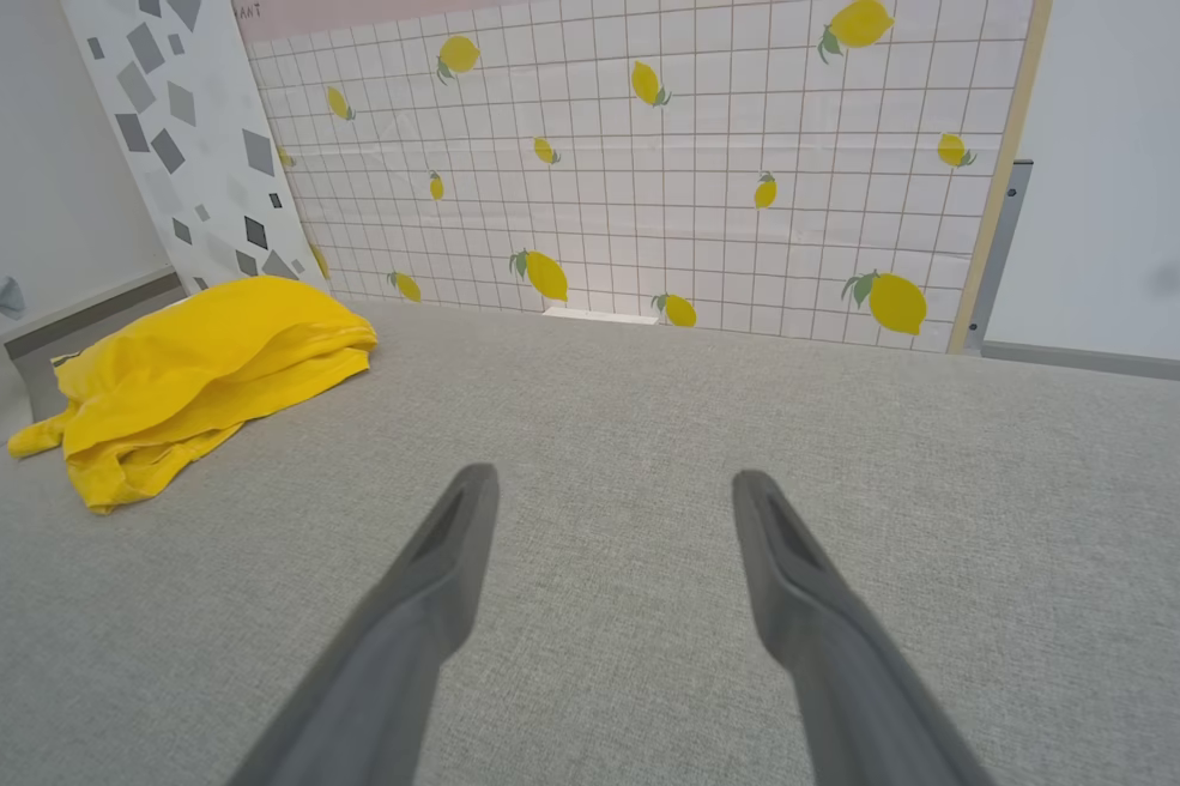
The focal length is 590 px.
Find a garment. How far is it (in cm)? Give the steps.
Position in the image: (197, 370)
Edges: (63, 452), (328, 294)
Apparent size = sqrt((328 - 63)^2 + (452 - 294)^2) = 309 px
Real size ≈ 19.5 cm
Distance = focal length * real size / apparent size = 590 * 19.5 / 309 = 37.2 cm
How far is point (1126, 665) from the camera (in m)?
0.206
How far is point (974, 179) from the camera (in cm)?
74.0
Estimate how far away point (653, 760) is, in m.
0.200
